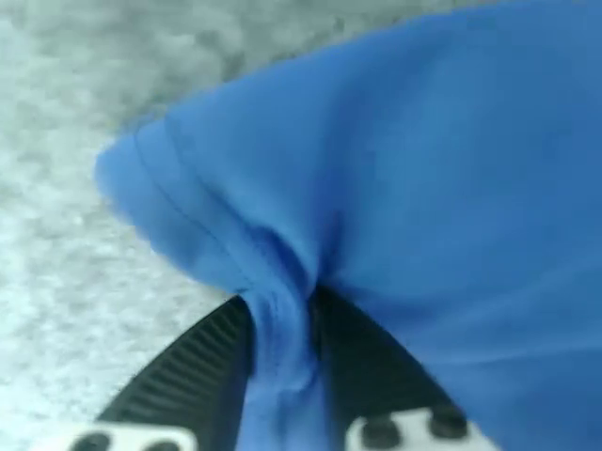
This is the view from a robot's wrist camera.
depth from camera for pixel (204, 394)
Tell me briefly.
In camera coordinates, pixel (204, 394) has a depth of 88 mm.
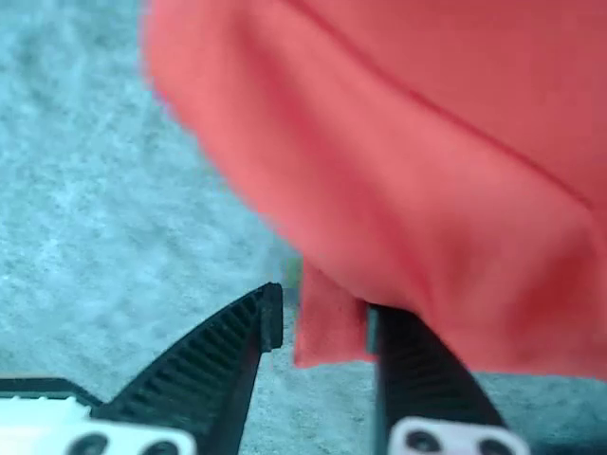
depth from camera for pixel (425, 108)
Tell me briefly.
In camera coordinates, pixel (425, 108) has a depth of 84 mm.
